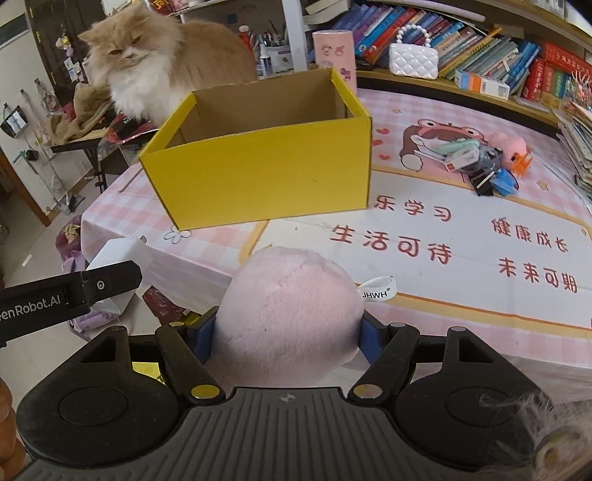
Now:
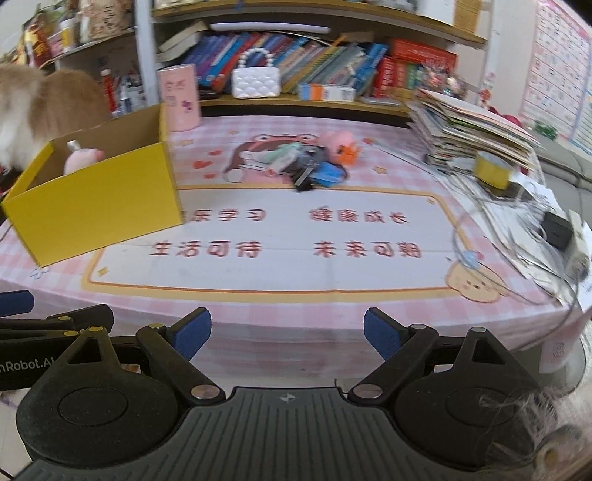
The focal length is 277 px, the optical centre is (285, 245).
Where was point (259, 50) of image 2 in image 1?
[417, 28]
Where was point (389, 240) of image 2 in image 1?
[555, 268]
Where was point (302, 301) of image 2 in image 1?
[488, 322]
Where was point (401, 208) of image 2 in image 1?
[562, 234]
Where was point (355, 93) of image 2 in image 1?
[509, 91]
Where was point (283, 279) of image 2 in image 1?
[473, 295]
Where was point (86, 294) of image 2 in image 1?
[244, 273]
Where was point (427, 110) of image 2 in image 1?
[577, 126]
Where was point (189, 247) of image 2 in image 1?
[377, 239]
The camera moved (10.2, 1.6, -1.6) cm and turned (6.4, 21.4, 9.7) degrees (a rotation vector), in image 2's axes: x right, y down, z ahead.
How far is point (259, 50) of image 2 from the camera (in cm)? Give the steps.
Same point in image 1: (417, 28)
Lens distortion: too large to triangulate
Depth ~ 59.8 cm
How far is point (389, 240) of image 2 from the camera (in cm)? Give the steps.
Same point in image 1: (555, 268)
Lens distortion: too large to triangulate
Depth ~ 33.2 cm
